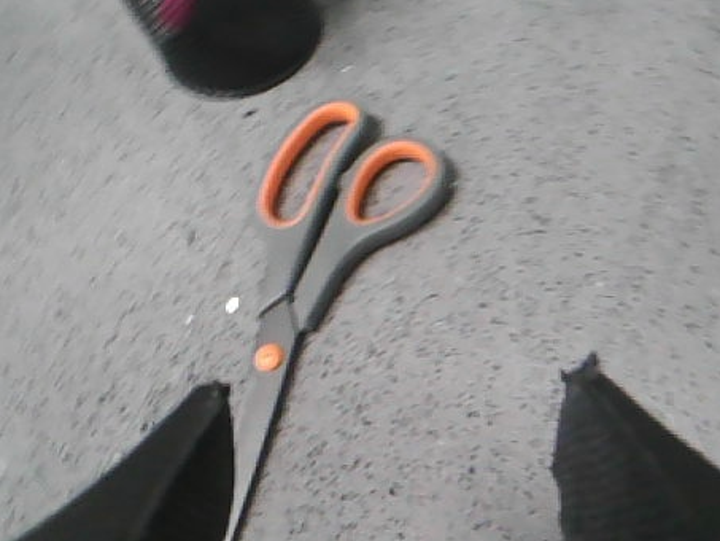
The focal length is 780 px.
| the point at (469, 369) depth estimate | 0.28 m |
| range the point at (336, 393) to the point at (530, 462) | 0.07 m |
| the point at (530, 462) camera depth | 0.26 m |
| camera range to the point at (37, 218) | 0.36 m |
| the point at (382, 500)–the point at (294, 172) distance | 0.15 m |
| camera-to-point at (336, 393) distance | 0.29 m |
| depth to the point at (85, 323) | 0.33 m |
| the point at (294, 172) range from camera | 0.34 m |
